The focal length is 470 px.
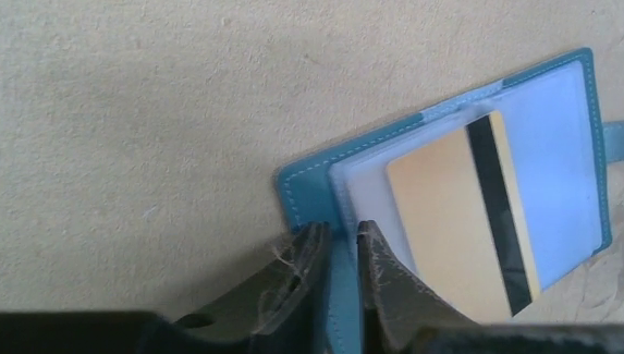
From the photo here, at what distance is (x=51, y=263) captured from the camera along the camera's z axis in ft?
0.411

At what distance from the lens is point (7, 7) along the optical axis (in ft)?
0.367

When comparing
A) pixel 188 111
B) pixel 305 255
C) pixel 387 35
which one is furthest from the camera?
pixel 387 35

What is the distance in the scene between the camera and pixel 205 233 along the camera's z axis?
14.1cm

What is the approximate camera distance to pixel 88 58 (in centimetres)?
12.1

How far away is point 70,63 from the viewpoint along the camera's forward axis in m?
0.119

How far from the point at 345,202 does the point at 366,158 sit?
0.053ft

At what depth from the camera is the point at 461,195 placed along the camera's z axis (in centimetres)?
17.9

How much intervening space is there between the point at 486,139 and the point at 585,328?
16.0 centimetres

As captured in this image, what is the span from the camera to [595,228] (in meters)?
0.225

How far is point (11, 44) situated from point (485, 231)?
0.167 m

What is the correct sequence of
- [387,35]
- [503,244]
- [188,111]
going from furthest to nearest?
[503,244] > [387,35] > [188,111]

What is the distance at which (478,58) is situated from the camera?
0.576 ft

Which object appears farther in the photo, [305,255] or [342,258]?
[342,258]

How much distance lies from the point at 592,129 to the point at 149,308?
0.671ft

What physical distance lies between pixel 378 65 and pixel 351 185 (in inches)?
1.64

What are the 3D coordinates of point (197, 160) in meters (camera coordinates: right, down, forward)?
(-0.032, -0.005, 0.136)

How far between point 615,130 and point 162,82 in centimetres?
20.9

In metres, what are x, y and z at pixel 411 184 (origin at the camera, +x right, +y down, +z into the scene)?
(0.036, 0.003, 0.167)

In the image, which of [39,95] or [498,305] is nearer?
[39,95]

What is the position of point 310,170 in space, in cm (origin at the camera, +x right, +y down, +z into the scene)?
(0.0, -0.2, 15.1)

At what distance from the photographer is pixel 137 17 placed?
0.405 ft
